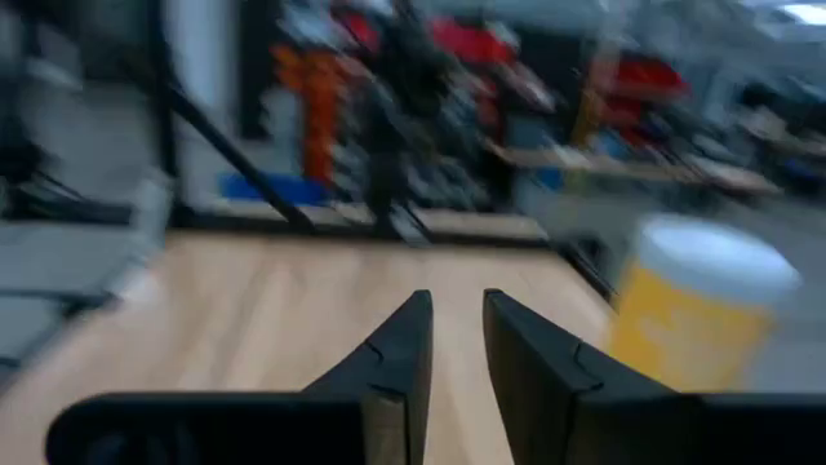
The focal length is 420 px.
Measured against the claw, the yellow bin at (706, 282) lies right.
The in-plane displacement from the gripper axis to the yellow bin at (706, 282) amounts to 8 inches right and 3 inches down.
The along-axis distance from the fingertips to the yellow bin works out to 7 inches.
